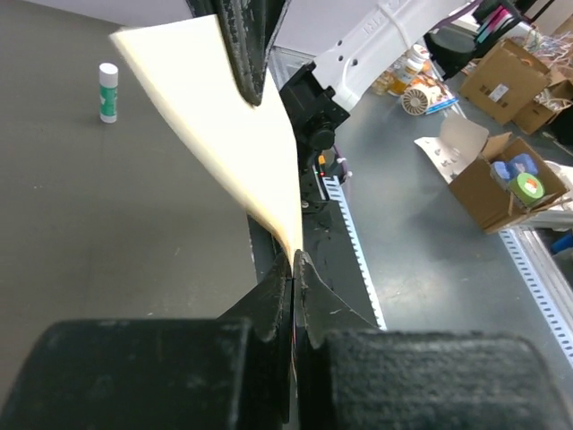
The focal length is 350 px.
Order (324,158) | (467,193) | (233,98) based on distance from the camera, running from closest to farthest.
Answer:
(233,98), (324,158), (467,193)

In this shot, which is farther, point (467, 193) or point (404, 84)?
point (404, 84)

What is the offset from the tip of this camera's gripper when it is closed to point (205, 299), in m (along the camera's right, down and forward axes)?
(-0.097, 0.075, 0.242)

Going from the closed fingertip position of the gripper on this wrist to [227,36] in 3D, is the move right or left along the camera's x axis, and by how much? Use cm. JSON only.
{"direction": "left", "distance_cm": 2.5}

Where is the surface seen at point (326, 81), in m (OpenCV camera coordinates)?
(0.043, -0.162, 0.423)

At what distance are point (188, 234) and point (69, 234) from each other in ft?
0.411

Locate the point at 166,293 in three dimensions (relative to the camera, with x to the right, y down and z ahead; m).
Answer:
(-0.136, 0.084, 0.378)

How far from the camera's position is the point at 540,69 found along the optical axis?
2.934m

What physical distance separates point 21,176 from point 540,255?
2.810ft

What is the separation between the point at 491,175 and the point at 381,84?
1.030 ft

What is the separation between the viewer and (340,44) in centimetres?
41.9

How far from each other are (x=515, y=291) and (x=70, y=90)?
2.501 feet

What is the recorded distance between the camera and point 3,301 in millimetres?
317

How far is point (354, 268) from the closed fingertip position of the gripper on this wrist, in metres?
0.356

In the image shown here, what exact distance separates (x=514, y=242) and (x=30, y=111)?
2.685 feet

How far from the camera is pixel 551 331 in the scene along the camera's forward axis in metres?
0.580

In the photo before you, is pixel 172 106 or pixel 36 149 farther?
pixel 36 149

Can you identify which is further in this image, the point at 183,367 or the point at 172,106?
the point at 172,106

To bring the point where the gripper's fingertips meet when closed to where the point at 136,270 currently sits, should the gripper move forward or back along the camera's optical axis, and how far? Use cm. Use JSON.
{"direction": "forward", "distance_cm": 23.0}

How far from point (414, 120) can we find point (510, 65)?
2.757 metres

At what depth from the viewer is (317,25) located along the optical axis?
71.5 centimetres

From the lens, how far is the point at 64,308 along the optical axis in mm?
333

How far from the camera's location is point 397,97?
0.809m

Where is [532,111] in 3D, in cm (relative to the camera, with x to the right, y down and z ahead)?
(206.0, -88.9, 295.4)

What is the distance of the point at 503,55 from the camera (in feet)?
9.335

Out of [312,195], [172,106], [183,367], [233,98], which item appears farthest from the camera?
[312,195]

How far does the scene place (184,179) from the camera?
1.535 ft
